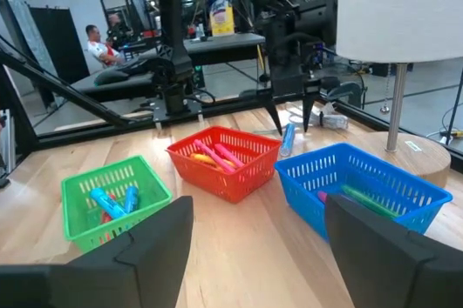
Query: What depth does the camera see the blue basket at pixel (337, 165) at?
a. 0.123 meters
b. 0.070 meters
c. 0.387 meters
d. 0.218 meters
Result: c
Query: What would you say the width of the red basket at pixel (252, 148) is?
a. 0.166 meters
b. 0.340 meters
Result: a
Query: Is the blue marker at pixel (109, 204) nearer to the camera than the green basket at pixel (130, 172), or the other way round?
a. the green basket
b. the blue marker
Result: b
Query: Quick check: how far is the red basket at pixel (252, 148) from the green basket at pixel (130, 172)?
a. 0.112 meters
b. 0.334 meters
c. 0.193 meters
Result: c
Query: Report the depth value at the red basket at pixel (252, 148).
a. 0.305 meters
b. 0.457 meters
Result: b
